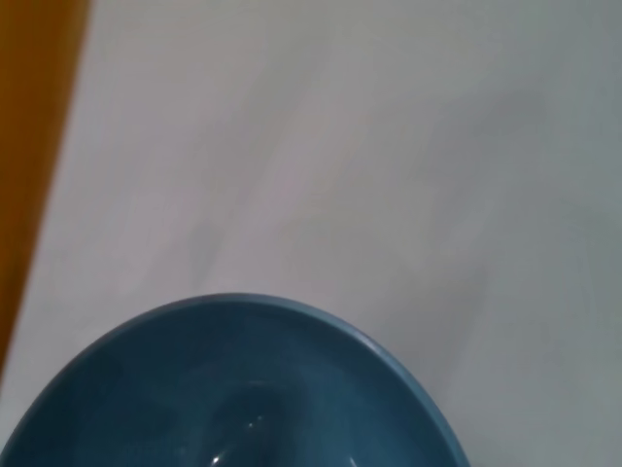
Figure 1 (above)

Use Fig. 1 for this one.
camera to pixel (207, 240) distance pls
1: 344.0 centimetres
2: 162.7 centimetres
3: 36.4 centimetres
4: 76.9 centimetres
3
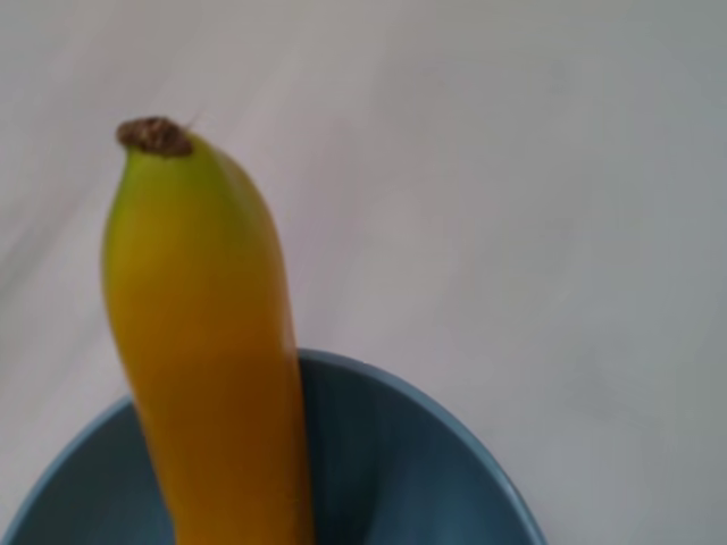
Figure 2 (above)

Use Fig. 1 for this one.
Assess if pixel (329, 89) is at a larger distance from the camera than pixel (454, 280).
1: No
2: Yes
2
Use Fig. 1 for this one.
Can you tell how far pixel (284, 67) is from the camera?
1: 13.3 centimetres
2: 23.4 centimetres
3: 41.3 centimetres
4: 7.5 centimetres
3
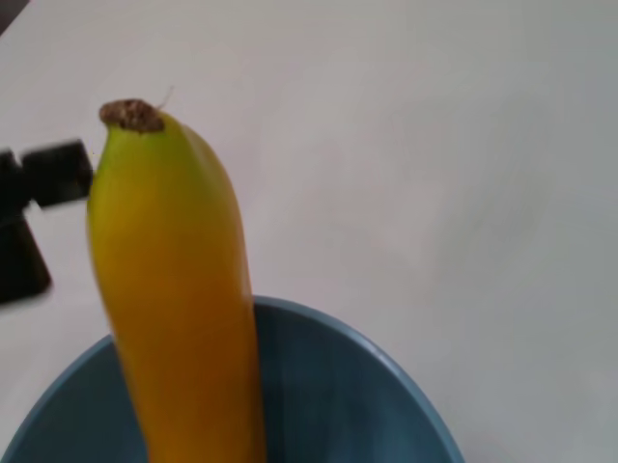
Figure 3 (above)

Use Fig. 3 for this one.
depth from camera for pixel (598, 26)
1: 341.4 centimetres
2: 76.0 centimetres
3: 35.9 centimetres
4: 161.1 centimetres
3
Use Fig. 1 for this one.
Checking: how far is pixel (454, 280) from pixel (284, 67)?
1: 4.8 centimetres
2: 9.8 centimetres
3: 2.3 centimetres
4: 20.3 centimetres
4
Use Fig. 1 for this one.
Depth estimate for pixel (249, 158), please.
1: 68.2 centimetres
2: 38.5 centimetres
2
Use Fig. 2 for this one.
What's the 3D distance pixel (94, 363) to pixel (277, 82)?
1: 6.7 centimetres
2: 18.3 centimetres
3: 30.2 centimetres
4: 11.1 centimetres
2
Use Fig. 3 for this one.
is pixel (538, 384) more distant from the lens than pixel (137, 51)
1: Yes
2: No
2
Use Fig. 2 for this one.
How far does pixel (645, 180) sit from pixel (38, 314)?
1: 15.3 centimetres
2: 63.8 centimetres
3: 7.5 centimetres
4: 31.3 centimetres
4
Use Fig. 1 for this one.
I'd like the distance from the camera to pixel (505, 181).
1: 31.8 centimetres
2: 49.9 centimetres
1
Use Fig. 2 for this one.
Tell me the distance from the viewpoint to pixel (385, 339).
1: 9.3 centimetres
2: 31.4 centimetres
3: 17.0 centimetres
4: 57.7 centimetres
2
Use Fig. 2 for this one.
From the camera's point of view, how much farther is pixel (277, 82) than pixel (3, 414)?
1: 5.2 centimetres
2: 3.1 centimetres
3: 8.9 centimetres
1
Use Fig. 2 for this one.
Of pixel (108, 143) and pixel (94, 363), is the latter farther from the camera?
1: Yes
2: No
2
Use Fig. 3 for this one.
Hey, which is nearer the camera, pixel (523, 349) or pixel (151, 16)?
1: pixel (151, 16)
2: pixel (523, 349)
2
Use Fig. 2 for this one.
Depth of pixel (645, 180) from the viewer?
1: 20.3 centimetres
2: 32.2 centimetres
2
